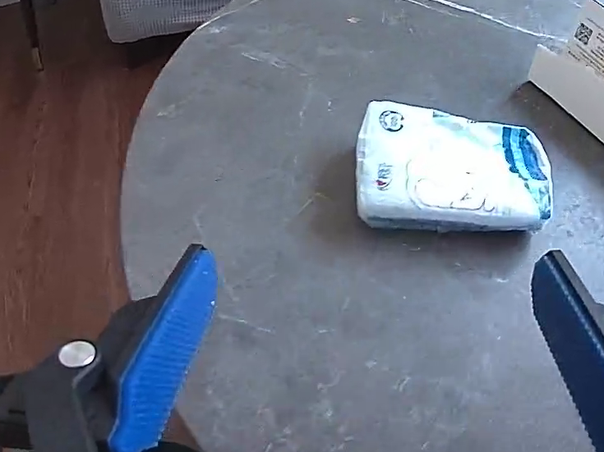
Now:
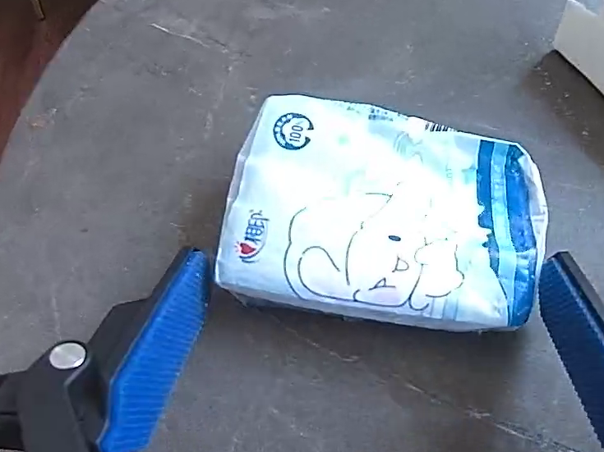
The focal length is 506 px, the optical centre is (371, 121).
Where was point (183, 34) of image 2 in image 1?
[269, 61]
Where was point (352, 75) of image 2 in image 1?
[396, 92]
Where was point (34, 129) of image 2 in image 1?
[160, 117]
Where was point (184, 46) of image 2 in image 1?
[272, 69]
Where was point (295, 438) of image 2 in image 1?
[389, 294]
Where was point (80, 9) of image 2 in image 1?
[78, 64]
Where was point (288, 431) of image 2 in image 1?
[384, 290]
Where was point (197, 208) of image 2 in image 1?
[304, 166]
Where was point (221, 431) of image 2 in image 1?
[338, 294]
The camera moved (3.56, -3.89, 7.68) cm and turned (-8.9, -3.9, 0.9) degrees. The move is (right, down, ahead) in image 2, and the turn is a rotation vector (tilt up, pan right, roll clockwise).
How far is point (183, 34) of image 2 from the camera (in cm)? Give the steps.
Same point in image 1: (269, 61)
Lens distortion: too large to triangulate
Estimated depth ≈ 18.6 cm
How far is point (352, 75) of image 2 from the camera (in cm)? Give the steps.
Same point in image 1: (396, 92)
Lens distortion: small
With the camera's turn undone = (396, 92) rotated by (8.9, 3.9, -0.9) degrees = (431, 11)
Shift in x = 431 − 352 = 79 px
Pixels from centre = 431 − 371 = 60 px
Depth = (focal length × move right − pixels from centre × move ahead) ÷ shift = (506 × 3.56 − 60 × 7.68) ÷ 79 = (1801.36 − 460.8) ÷ 79 = 1340.56 ÷ 79 = 17.0 cm
